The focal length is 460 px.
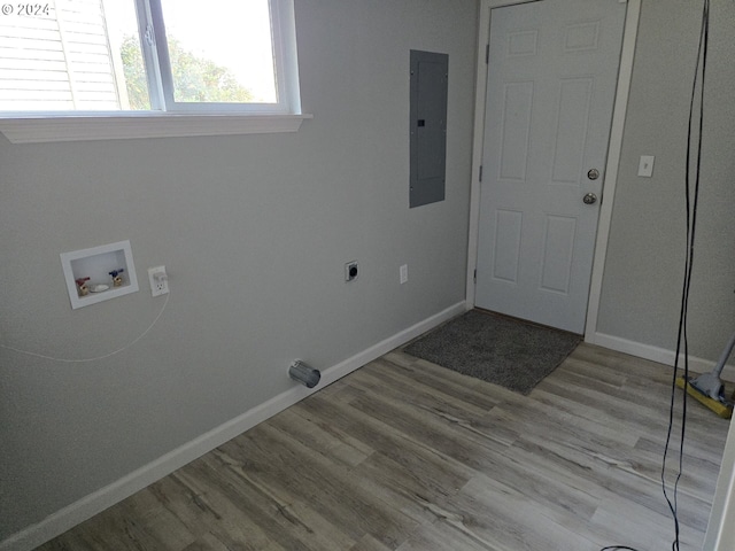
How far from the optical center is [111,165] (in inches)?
60.7

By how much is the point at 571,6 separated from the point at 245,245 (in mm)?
2222

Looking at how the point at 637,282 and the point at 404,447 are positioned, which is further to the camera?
the point at 637,282

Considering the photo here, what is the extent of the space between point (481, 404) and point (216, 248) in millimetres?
1484

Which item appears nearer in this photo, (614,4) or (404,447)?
(404,447)

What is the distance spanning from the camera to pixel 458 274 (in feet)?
11.0

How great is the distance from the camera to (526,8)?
2.71 metres

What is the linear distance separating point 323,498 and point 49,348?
43.2 inches

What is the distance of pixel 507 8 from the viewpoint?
2.78m

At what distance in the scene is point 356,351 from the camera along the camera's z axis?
269 cm

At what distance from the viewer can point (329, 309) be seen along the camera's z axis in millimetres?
2449

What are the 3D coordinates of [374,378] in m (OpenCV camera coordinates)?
(0.04, 0.58, 2.60)

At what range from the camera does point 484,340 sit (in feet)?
9.85

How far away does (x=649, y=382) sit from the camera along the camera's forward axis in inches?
97.3

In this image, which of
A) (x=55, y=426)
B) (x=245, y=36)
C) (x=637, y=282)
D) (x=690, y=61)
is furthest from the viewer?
(x=637, y=282)

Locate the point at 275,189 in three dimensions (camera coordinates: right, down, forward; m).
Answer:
(-0.41, -0.38, 2.04)

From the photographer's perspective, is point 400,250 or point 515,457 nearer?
point 515,457

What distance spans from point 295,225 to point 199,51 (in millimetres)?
801

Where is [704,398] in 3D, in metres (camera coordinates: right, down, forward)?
(1.64, 0.60, 2.25)

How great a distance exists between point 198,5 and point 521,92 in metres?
1.96

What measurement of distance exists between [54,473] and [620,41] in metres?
3.20

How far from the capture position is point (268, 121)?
6.30ft

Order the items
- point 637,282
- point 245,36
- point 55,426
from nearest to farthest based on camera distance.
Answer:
point 55,426 < point 245,36 < point 637,282
